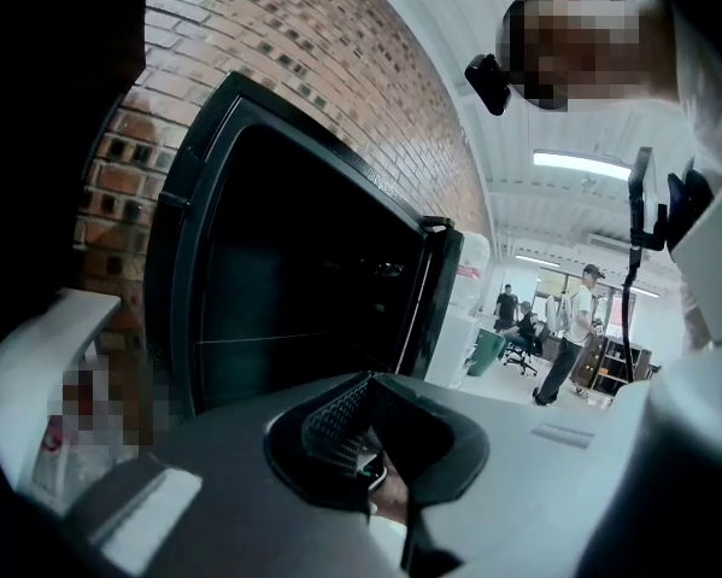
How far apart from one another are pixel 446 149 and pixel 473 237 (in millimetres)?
723

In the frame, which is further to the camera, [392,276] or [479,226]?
[479,226]

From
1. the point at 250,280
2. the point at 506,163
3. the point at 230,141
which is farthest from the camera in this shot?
the point at 506,163

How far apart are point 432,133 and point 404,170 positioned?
432 millimetres

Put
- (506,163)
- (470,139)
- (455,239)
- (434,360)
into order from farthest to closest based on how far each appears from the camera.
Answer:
(506,163) > (470,139) > (434,360) > (455,239)

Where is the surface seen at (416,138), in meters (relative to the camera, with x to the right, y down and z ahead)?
(0.280, -0.787, 0.760)

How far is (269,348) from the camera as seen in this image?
459mm

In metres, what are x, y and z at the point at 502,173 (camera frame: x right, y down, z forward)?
(2.026, -1.692, 1.945)

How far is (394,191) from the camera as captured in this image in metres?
0.224

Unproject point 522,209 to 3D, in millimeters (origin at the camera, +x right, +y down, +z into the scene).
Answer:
(2951, -1476, 2485)

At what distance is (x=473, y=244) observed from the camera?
85.6 cm

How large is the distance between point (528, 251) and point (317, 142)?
6.172 meters

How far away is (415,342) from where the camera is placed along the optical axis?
1.043 feet

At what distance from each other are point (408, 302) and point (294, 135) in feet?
0.969

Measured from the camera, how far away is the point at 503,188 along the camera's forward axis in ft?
7.017

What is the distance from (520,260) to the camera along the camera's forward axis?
4.104 meters

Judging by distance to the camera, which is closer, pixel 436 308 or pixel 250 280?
pixel 436 308

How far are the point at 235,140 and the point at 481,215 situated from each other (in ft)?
9.229

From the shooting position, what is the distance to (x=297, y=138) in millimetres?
122

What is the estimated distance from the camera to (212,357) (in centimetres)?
35.3

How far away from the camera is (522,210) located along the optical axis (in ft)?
8.245

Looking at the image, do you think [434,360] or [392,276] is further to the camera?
[434,360]

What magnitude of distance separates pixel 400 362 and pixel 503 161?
292.4cm
